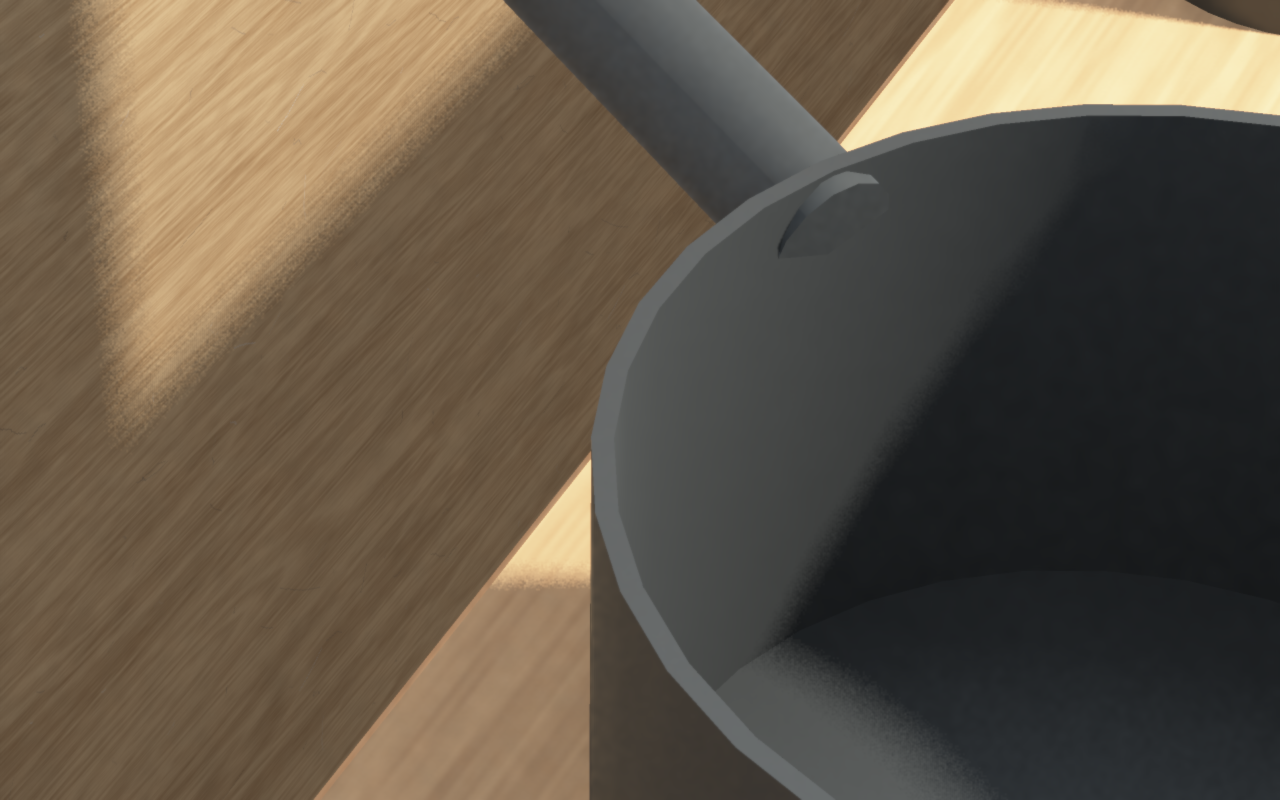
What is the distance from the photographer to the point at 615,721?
0.412 meters

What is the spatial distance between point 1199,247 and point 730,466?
0.266ft

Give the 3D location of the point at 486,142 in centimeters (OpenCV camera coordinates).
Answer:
(-5.5, -9.3, 114.7)

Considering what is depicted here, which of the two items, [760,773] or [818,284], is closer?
[760,773]

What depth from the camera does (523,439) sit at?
127.8 centimetres

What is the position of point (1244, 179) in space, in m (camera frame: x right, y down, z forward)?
(0.092, -0.034, 0.485)

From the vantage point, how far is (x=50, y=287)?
2.940 feet

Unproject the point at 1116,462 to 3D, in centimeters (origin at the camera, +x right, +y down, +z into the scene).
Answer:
(7.8, 1.0, 52.1)

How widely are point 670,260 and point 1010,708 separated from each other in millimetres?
870

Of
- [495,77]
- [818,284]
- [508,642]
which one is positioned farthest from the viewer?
[495,77]

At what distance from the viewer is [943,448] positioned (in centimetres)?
51.3

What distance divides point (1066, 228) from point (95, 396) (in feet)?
1.653

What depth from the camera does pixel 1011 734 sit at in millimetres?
505

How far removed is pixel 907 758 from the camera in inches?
19.71

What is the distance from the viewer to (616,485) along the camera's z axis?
410 mm

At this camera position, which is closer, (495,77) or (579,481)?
(579,481)

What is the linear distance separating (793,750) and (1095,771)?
0.047 m

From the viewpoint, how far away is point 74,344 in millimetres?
919

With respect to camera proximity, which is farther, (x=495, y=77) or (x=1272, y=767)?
(x=495, y=77)

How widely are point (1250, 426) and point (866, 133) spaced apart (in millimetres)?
148

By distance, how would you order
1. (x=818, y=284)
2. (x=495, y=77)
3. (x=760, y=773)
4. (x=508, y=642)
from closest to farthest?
1. (x=760, y=773)
2. (x=818, y=284)
3. (x=508, y=642)
4. (x=495, y=77)

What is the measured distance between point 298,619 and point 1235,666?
64.9cm

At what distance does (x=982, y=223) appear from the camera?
19.16 inches
